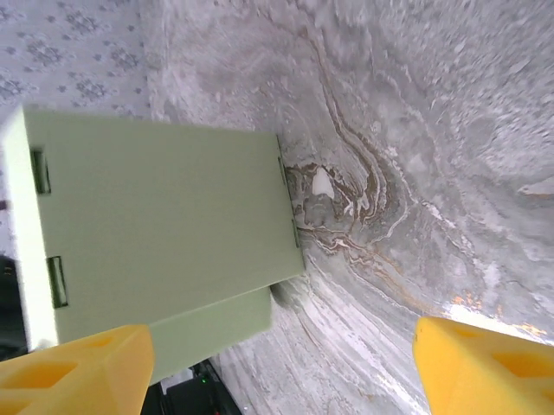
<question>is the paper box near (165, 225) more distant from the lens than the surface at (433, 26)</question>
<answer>yes</answer>
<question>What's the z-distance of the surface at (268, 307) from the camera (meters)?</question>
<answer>0.273</answer>
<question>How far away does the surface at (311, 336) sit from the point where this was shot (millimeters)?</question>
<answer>243</answer>
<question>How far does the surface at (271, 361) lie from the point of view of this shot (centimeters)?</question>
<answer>30.9</answer>
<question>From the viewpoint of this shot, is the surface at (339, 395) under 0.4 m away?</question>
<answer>yes</answer>
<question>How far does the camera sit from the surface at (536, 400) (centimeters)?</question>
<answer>5.3</answer>
